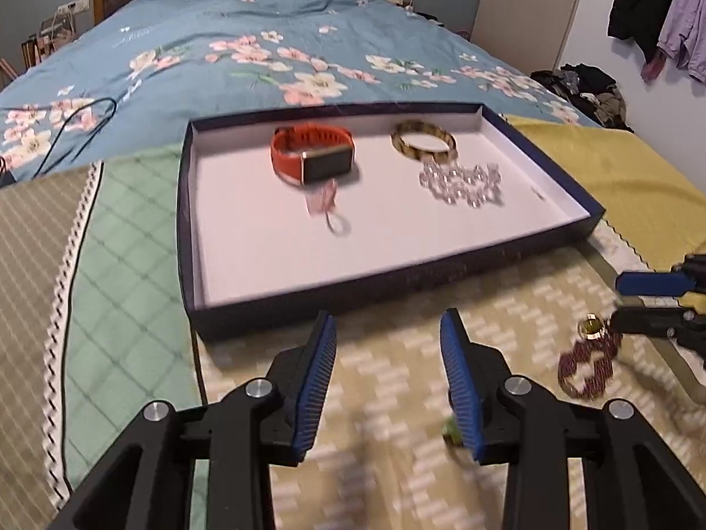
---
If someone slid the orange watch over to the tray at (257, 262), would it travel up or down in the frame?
down
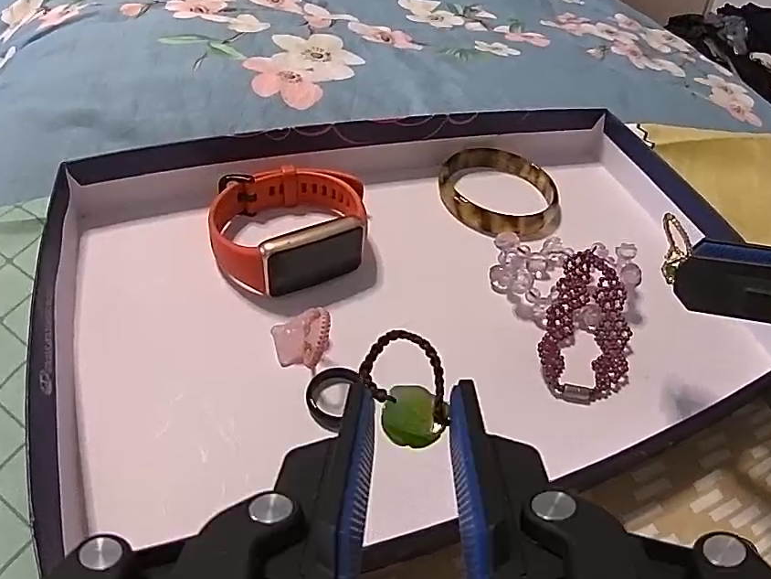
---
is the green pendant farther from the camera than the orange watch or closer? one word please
closer
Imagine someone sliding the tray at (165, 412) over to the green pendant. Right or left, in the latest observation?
right
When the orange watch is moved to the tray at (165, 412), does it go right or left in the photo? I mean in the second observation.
left
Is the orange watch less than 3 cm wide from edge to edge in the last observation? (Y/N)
N
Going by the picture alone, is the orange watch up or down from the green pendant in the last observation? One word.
up
